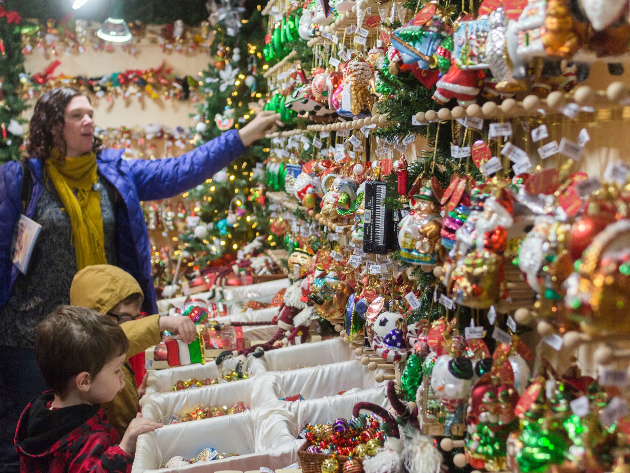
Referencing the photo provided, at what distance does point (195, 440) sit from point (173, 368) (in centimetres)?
59

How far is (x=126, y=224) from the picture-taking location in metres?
2.74

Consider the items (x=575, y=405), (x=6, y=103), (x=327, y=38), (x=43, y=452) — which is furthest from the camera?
(x=6, y=103)

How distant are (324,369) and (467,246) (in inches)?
53.8

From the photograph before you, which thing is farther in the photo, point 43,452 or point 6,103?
point 6,103

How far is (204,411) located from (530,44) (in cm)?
175

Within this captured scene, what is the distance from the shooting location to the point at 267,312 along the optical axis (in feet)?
10.4

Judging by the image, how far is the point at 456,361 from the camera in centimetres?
120

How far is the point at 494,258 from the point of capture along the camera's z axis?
3.34 feet

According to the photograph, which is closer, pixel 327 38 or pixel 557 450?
pixel 557 450

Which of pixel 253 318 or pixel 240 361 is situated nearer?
pixel 240 361

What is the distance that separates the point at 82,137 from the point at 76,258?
1.72 feet

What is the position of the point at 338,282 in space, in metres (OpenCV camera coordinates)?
(0.09, 0.17, 2.20)

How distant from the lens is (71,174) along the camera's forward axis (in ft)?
8.52

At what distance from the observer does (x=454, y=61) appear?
1.12 meters

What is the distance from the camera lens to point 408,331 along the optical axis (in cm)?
156

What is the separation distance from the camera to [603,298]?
734 mm

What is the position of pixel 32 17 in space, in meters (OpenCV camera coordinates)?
(-2.37, -1.84, 5.07)

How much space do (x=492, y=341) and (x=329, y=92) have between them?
1.12 meters

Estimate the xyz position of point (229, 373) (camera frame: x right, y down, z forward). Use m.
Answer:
(-0.36, 0.58, 2.57)

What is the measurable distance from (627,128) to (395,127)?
24.6 inches

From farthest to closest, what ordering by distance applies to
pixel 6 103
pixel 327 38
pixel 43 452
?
pixel 6 103 > pixel 327 38 > pixel 43 452

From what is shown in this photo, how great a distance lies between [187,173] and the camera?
10.1ft
